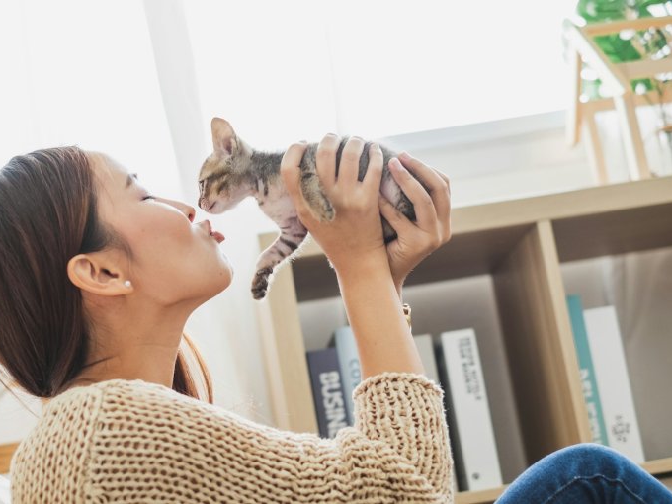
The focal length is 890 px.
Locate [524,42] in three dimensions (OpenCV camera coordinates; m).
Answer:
(0.40, -0.45, 1.91)

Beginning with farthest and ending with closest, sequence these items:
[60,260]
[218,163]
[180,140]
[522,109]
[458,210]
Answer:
1. [522,109]
2. [180,140]
3. [458,210]
4. [218,163]
5. [60,260]

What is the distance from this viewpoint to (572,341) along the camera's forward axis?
133 centimetres

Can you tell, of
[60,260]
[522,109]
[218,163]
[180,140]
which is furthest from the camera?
[522,109]

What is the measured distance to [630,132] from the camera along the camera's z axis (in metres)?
1.59

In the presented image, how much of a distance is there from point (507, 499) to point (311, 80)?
38.2 inches

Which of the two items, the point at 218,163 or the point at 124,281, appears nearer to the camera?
the point at 124,281

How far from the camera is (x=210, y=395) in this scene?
3.51 feet

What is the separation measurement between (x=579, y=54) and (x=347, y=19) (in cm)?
44

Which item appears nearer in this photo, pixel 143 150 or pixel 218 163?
pixel 218 163

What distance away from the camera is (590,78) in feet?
5.98

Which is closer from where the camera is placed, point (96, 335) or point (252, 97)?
point (96, 335)

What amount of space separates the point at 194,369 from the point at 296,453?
18.3 inches

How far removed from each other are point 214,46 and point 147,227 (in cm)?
87

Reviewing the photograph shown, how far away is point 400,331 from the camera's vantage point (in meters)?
0.84

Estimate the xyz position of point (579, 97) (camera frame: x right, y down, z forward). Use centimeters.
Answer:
(46, -29, 168)

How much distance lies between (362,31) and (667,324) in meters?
0.85

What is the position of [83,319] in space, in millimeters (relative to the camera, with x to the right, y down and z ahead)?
(-251, 67, 873)

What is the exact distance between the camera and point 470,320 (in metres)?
1.79

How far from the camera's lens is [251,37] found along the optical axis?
1.66 meters

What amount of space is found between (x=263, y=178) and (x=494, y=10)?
1.09 metres

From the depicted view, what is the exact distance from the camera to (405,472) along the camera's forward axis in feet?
2.36

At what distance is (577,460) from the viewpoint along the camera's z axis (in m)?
0.88
